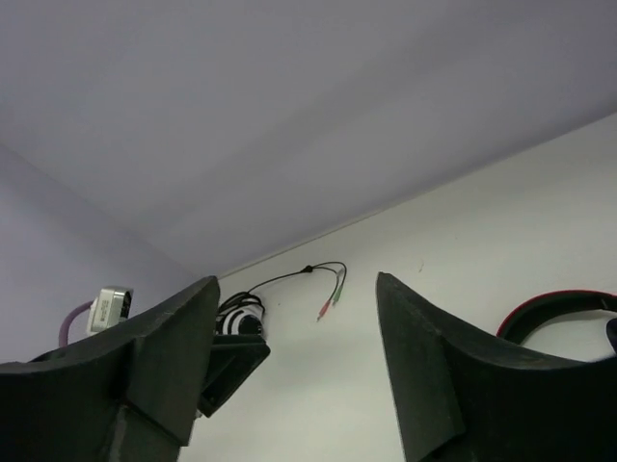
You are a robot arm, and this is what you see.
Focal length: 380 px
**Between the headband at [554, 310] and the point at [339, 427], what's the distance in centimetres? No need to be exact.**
35 cm.

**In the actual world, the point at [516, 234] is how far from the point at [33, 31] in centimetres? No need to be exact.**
89 cm.

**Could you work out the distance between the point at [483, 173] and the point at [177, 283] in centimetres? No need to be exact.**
84 cm.

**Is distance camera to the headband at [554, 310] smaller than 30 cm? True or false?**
False.

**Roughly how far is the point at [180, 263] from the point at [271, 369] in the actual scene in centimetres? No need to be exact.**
51 cm.

